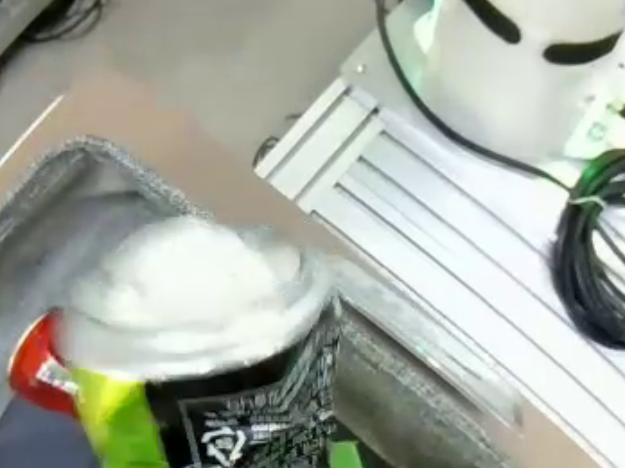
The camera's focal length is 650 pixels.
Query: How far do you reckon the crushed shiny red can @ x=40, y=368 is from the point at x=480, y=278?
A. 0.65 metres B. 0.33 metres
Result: B
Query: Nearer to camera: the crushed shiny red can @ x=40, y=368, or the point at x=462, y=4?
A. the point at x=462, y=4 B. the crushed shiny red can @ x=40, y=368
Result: B
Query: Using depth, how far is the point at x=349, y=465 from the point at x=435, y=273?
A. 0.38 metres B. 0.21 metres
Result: A
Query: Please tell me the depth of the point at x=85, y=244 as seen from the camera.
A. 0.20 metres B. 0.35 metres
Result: B
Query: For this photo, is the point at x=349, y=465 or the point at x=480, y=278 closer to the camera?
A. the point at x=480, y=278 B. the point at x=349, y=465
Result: B
